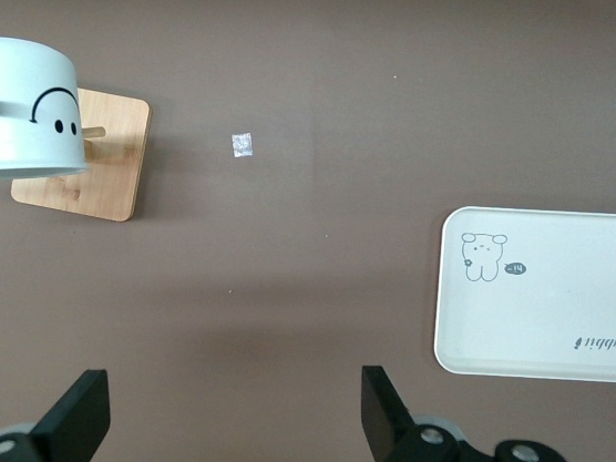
Is the end effector offset to the left relative to the cup? Answer in JSON.
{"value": false}
What depth direction, closer to the camera or farther from it, takes the small pale scrap to the cup? Answer in JSON.
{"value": "closer"}
Which vertical direction in the image leads the gripper away from the cup? Answer in JSON.
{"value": "down"}
